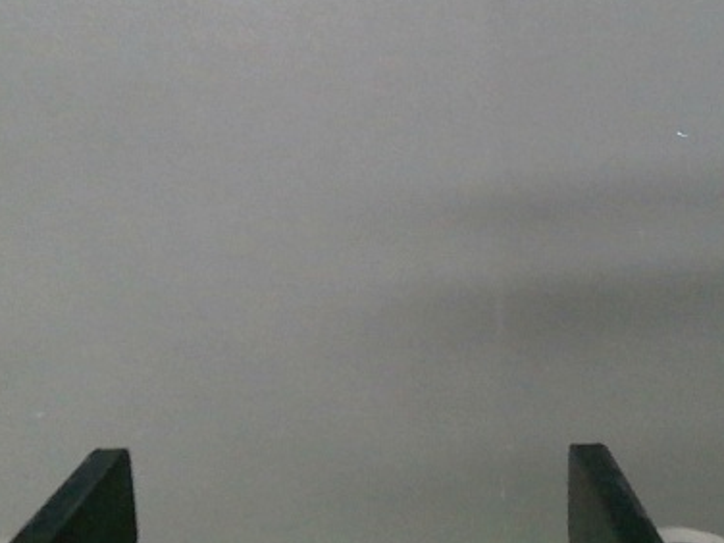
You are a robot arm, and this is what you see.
**Question:** Compared with the point at [181, 384], is the point at [291, 79] closer to the camera?
**Answer:** Yes

**Question:** what is distance of the point at [574, 29] to the camera
In centimeters, please.
**Answer:** Approximately 51 cm

**Question:** Compare the point at [222, 536] with the point at [120, 106]: which one is closer to the camera?
**Answer:** The point at [120, 106]

**Question:** What is the depth value of the point at [220, 224]? In centimeters, please.
**Answer:** Approximately 57 cm

**Question:** Give me the range from the camera to the point at [33, 91]. In centimeters, please.
**Answer:** Approximately 54 cm

